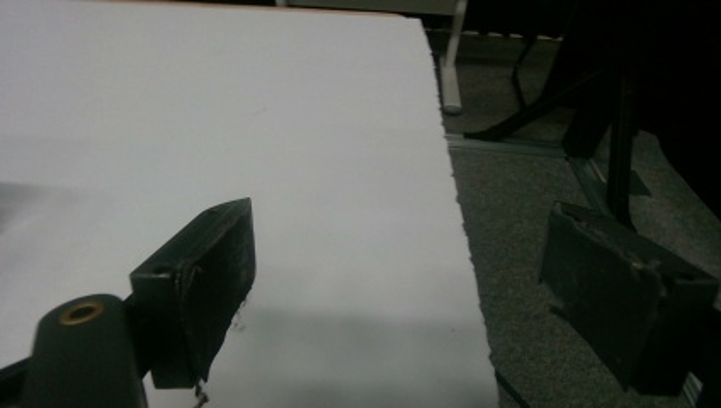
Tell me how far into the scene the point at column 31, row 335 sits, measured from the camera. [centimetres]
12.1 cm
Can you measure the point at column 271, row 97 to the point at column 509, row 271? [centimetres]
90.8 cm
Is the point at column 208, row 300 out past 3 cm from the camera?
Yes
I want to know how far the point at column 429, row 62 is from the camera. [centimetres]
29.8 cm
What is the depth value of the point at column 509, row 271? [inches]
38.9 in
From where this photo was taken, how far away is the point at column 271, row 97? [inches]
9.7 in
